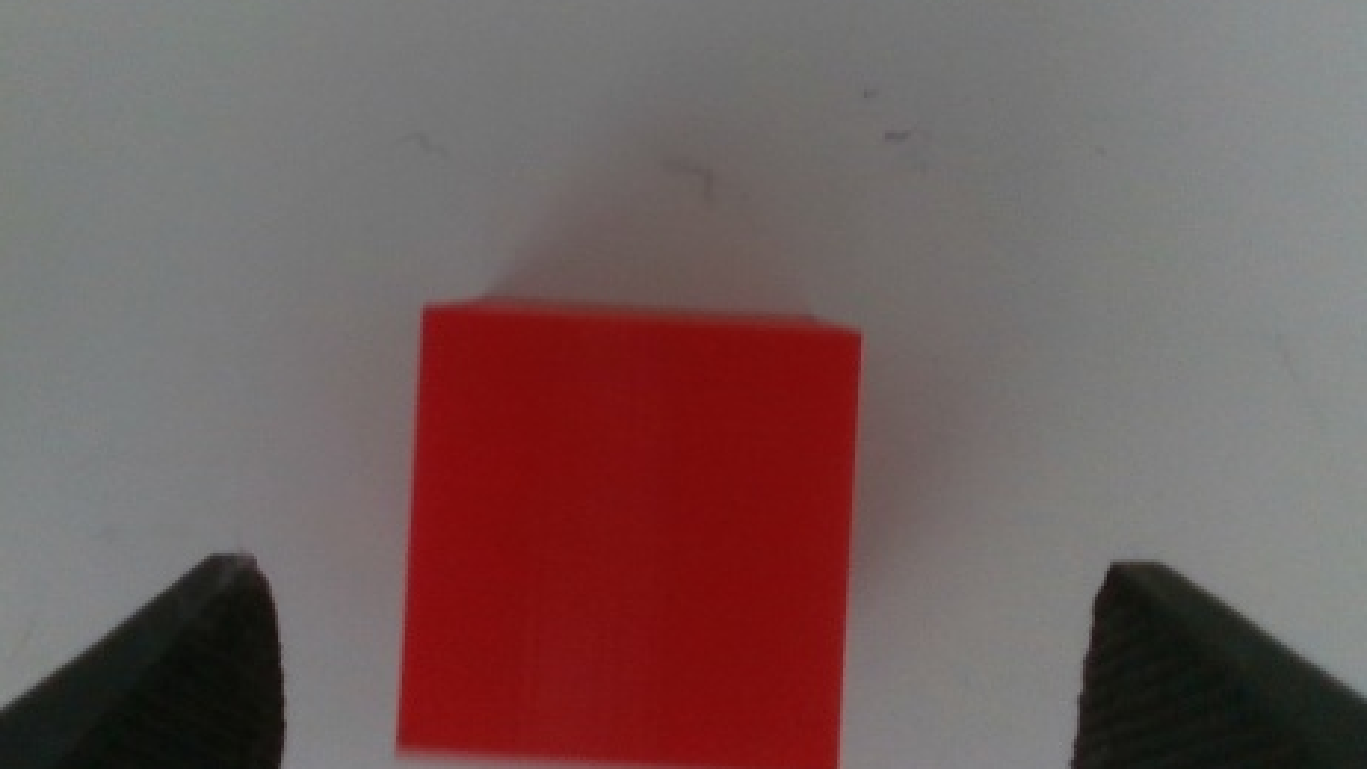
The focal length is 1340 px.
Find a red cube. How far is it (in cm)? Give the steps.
Location: (631, 465)
Opposite edges: (617, 762), (643, 313)
Apparent size = √((643 - 617)² + (762 - 313)²) = 450 px
Actual size ≈ 5.2 cm
Depth = focal length × actual size / apparent size = 1340 × 5.2 / 450 = 15.5 cm
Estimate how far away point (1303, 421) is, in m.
0.205
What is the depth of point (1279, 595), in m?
0.206
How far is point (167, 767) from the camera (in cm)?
9.2
